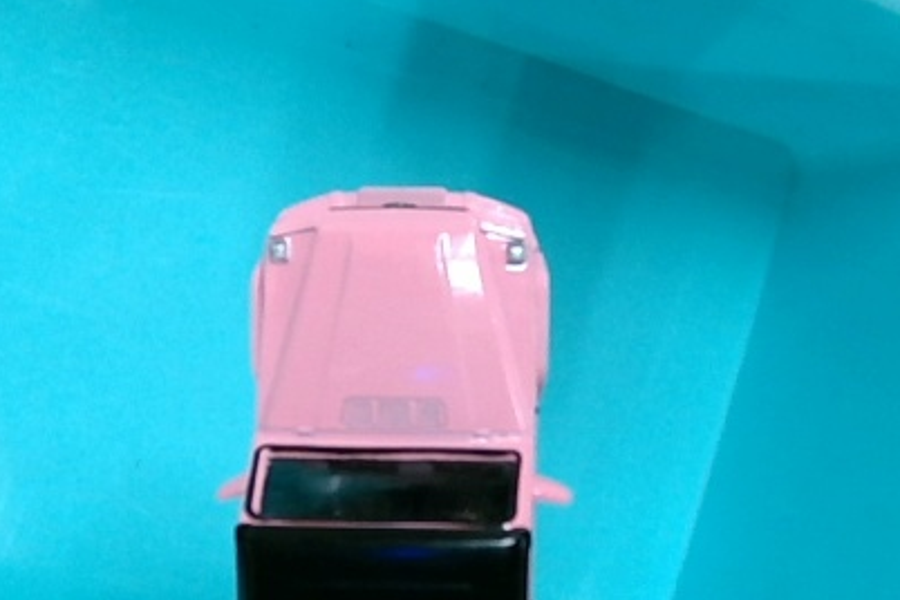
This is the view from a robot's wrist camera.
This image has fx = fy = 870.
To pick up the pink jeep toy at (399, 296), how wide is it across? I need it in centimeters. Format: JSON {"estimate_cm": 5}
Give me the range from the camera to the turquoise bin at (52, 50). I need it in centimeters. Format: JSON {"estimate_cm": 24}
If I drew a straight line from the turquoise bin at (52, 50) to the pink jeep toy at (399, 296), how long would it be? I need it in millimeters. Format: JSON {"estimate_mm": 154}
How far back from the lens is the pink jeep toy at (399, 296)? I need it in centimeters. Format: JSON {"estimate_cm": 15}
